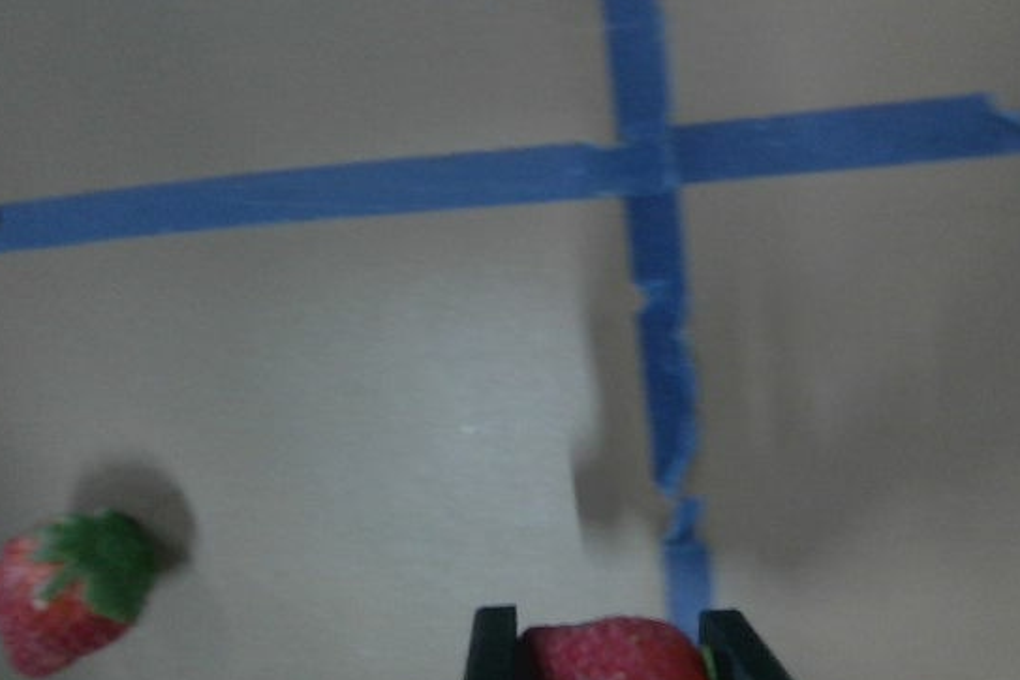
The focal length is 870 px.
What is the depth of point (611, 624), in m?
0.141
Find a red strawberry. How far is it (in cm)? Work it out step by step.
Pixel: (66, 587)
Edge pixels: (47, 526), (99, 646)
Size in pixels = √((99 − 47)² + (646 − 526)²) = 131 px
Physical size ≈ 2.8 cm
Distance = focal length × physical size ÷ size in pixels = 870 × 2.8 ÷ 131 = 18.6 cm
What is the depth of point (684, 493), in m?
0.166
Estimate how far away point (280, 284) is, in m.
0.171
